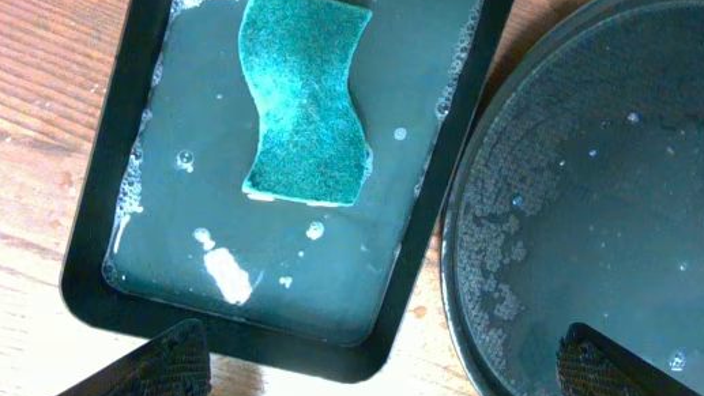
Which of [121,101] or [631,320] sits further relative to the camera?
[631,320]

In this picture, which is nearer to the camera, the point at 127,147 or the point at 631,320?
the point at 127,147

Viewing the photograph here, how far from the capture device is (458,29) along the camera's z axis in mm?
269

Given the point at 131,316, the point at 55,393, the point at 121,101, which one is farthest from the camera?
the point at 55,393

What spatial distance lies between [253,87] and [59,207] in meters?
0.141

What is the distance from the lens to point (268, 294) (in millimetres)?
293

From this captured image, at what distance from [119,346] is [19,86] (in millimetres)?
168

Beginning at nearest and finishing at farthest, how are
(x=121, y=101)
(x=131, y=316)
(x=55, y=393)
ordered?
(x=121, y=101), (x=131, y=316), (x=55, y=393)

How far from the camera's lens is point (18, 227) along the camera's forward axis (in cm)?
27.9

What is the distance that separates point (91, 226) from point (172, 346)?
8.14 inches

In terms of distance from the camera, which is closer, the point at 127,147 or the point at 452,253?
the point at 127,147

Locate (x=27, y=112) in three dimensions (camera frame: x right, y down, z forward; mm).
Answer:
(-187, -50, 267)

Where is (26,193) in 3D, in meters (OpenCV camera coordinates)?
(-0.193, -0.003, 0.275)

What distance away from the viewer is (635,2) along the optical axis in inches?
10.46

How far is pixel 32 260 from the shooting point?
28.3 cm

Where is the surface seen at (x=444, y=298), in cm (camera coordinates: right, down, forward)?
(6.2, 6.7, 29.2)

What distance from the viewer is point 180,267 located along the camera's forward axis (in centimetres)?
28.5

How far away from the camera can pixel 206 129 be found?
27.1cm

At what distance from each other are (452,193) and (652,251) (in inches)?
6.50

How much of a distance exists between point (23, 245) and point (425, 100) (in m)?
0.261

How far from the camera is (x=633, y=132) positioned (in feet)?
0.953

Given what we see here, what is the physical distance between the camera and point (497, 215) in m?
0.294

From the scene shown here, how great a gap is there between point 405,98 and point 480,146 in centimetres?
5.6
